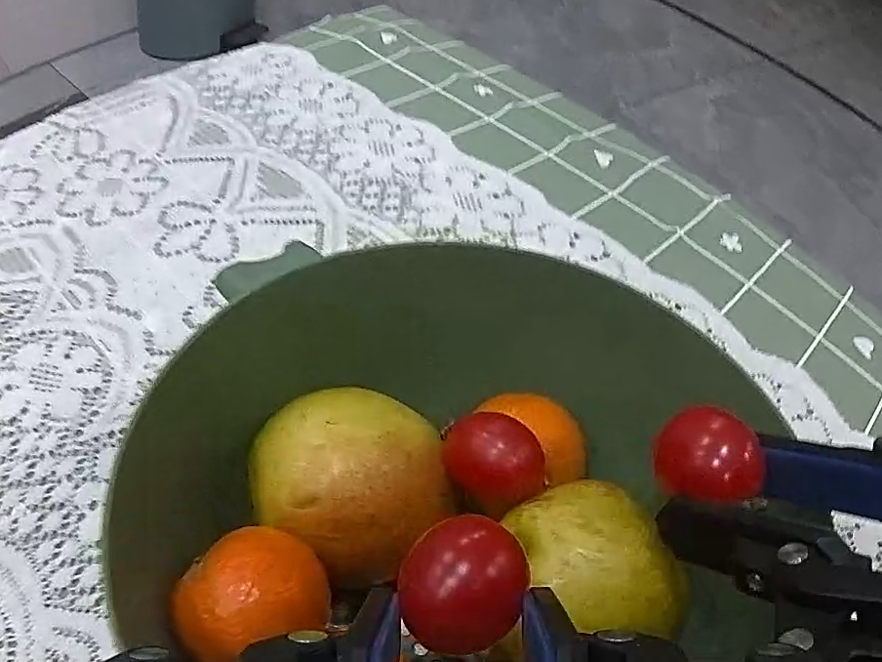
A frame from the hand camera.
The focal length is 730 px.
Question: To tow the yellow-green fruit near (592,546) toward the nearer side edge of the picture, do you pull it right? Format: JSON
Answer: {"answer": "yes"}

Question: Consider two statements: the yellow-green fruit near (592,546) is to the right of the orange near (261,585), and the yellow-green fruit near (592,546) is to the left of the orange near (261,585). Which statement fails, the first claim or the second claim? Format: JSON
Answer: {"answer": "the second claim"}

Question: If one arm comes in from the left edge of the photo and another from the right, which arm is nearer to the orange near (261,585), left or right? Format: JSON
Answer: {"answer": "left"}

